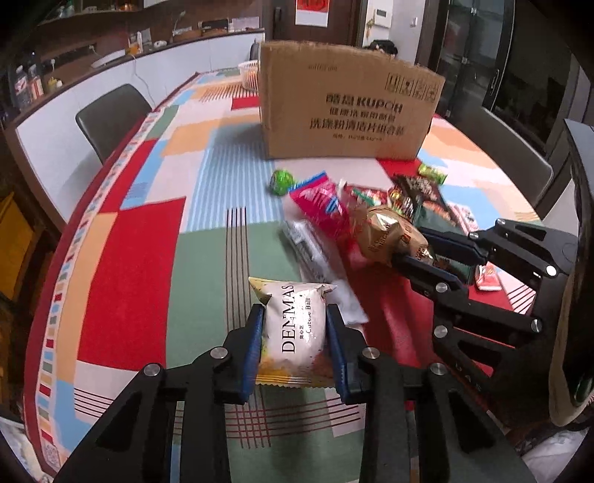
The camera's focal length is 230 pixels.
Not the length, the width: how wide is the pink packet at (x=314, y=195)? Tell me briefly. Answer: Just about 31 millimeters.
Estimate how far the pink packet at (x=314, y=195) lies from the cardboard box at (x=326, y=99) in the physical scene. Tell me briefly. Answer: Best guess: 121 millimeters.
